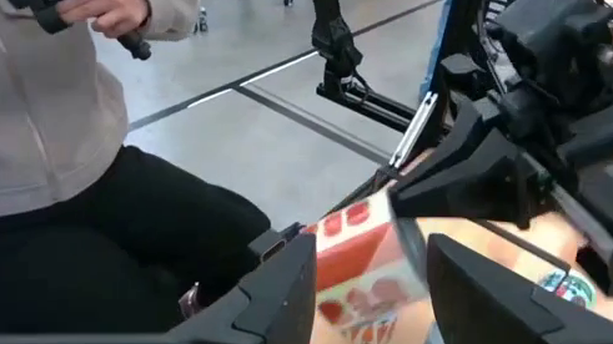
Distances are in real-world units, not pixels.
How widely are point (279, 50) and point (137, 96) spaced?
3.926 feet

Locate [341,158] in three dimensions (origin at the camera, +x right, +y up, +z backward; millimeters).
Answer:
(192, 70, -2160)

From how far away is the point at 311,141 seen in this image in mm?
2282

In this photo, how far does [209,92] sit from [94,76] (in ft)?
6.337

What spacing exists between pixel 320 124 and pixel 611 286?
2.282 meters

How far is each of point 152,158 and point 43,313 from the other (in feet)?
1.192

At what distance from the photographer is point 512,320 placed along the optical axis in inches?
2.42

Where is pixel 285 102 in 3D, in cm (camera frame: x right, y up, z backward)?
(-13.1, 44.6, -262.2)

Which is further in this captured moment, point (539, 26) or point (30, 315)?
point (30, 315)

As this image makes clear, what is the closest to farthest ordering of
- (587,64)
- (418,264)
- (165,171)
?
(587,64) → (418,264) → (165,171)

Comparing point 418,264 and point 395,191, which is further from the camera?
point 395,191

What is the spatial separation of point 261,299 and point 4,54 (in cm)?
73.4

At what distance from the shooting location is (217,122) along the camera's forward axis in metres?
2.398

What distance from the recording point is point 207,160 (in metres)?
2.108

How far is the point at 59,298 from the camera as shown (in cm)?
63.3

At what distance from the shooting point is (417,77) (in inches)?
119.06

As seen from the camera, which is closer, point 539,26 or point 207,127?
point 539,26

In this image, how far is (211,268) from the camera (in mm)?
771

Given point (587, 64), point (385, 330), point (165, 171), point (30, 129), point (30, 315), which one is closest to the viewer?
point (587, 64)

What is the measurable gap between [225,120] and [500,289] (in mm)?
2435

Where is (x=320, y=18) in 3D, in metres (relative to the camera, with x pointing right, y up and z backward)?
(0.030, 0.315, -0.830)

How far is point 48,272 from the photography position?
2.136 ft

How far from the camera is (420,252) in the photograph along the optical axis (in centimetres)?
22.9
